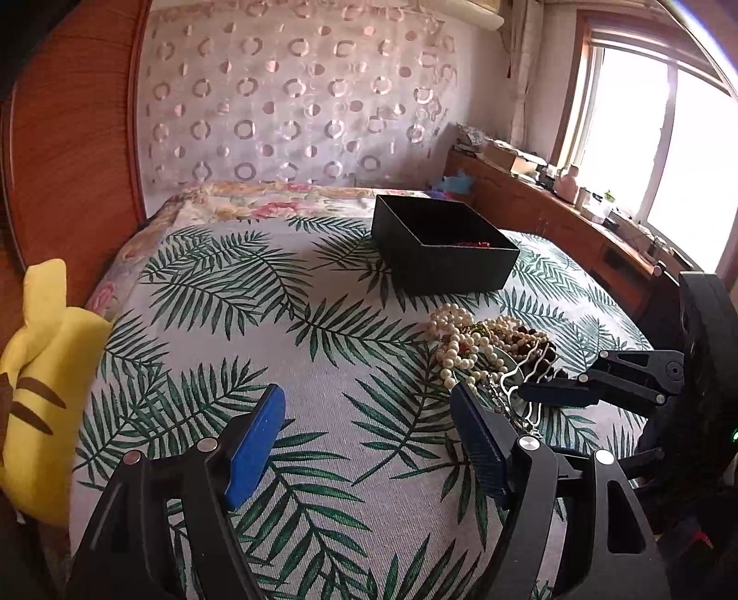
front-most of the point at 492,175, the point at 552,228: point at 552,228
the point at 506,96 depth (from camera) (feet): 5.1
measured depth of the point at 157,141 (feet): 4.2
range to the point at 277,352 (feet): 0.6
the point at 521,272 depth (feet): 1.2
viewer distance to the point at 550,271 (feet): 1.2
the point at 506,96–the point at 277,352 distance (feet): 8.2
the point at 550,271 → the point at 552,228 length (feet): 4.0
